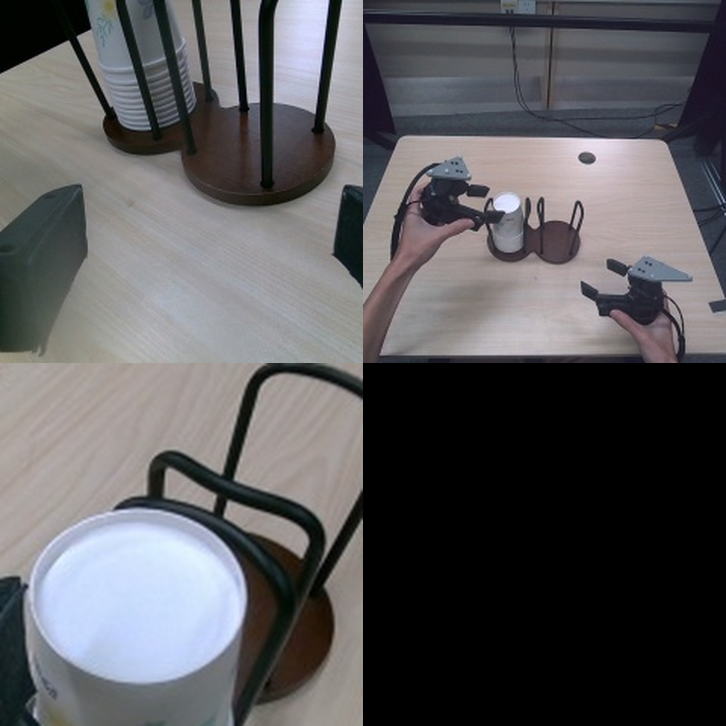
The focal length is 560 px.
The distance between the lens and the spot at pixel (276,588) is 17 centimeters.
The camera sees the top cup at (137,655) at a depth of 13 centimeters.
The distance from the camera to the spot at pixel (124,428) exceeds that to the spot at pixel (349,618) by 9 centimeters.
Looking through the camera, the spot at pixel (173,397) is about 44 centimeters away.
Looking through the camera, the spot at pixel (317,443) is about 42 centimeters away.
